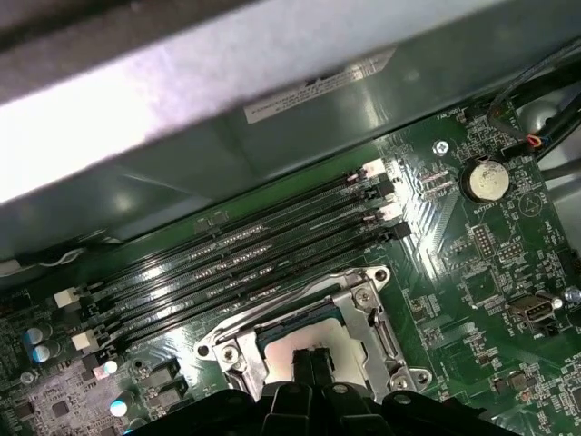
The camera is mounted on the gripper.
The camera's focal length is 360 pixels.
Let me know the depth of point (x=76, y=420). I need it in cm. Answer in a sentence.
Point (x=76, y=420) lies at roughly 17.5 cm from the camera.
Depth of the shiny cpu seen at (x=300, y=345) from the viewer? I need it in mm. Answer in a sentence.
Seen from the camera, the shiny cpu seen at (x=300, y=345) lies at a depth of 171 mm.
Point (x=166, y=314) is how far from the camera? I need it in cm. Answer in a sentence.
From where the picture was taken, point (x=166, y=314) is about 17.5 cm away.
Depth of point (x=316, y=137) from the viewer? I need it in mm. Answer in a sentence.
Point (x=316, y=137) is at a depth of 125 mm.
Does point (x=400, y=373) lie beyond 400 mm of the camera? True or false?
false
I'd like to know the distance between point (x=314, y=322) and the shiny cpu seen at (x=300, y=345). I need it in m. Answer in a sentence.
A straight line from point (x=314, y=322) to the shiny cpu seen at (x=300, y=345) would be 0.013 m long.
